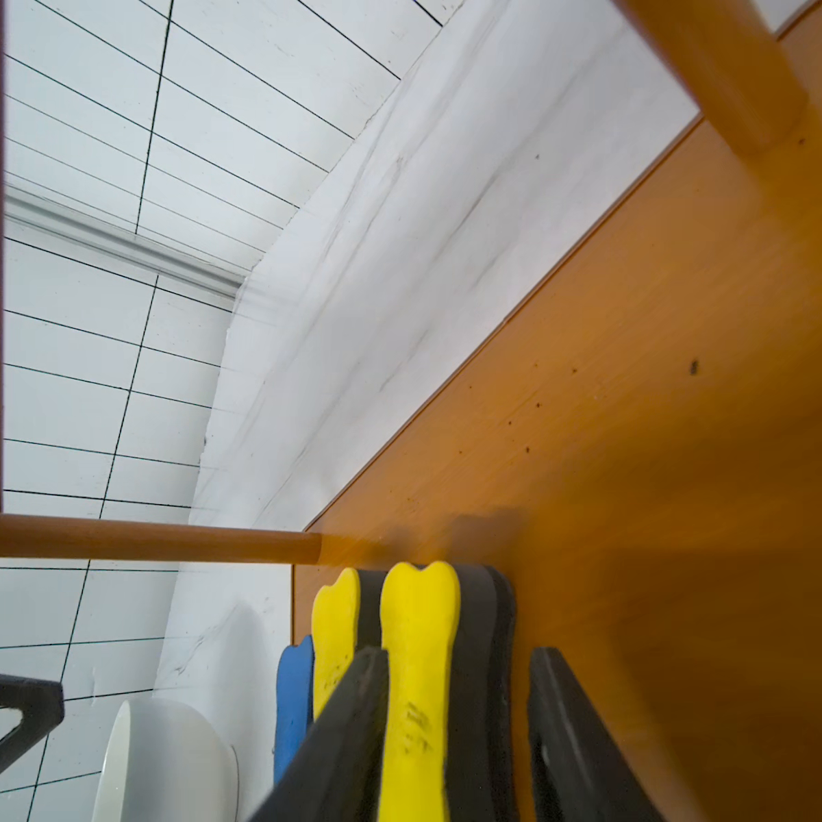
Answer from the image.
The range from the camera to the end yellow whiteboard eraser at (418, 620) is 12.6 centimeters.
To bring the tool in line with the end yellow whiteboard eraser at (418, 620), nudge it left.
